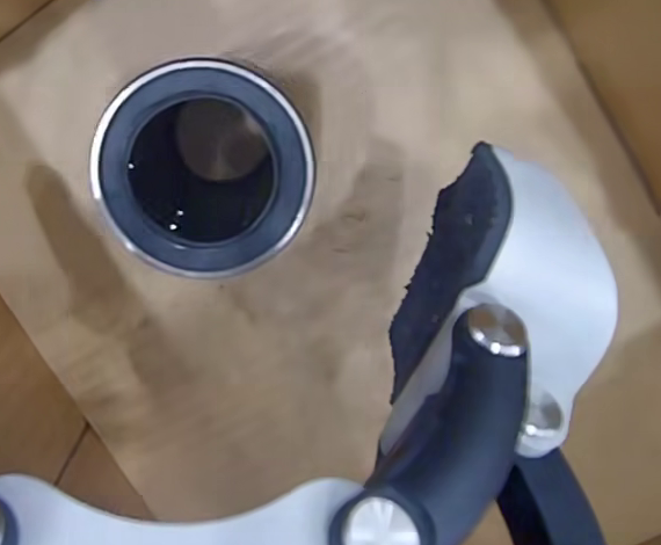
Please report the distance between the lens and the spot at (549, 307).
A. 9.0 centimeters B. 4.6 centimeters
A.
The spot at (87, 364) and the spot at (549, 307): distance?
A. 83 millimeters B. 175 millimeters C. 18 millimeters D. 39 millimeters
B.
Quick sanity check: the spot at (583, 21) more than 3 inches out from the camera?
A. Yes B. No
A.
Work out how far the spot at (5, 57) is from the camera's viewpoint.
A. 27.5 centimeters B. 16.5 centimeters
B.
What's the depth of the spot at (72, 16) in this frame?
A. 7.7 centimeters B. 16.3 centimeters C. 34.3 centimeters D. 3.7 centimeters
B.
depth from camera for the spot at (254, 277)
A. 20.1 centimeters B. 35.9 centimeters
A.
